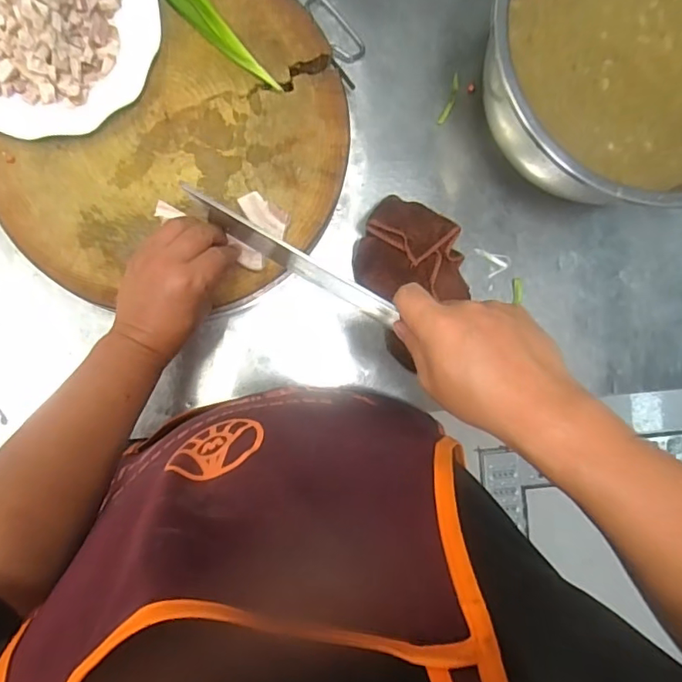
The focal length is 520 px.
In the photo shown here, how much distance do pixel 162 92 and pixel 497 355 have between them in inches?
16.50

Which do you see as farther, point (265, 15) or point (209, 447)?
point (265, 15)

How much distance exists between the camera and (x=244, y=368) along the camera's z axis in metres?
0.660

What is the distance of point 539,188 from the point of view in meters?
0.638

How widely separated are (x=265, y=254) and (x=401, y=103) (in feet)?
0.914

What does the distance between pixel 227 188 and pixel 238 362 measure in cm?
22.8

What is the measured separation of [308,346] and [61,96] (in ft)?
1.288

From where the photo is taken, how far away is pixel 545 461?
1.072 feet

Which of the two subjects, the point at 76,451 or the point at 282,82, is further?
the point at 282,82

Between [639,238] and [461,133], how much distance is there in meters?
0.252

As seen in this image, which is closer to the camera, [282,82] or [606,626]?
[606,626]

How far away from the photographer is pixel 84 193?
0.499 metres

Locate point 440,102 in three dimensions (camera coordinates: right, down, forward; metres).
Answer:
(0.117, -0.285, 0.642)

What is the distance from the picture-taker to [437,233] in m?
0.586

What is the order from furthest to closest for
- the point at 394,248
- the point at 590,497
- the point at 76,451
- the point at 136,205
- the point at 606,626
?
the point at 394,248 → the point at 136,205 → the point at 76,451 → the point at 590,497 → the point at 606,626

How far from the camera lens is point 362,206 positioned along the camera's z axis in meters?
0.617

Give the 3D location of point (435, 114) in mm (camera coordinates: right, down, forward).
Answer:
(110, -271, 642)

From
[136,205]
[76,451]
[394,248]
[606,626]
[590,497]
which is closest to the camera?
[606,626]

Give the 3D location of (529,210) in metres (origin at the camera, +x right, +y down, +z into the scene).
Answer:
(0.223, -0.156, 0.650)

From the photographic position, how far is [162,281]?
42.4cm

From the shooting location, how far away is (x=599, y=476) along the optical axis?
31.4 centimetres

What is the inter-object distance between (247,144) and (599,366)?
0.484m

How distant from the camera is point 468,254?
63.0 cm
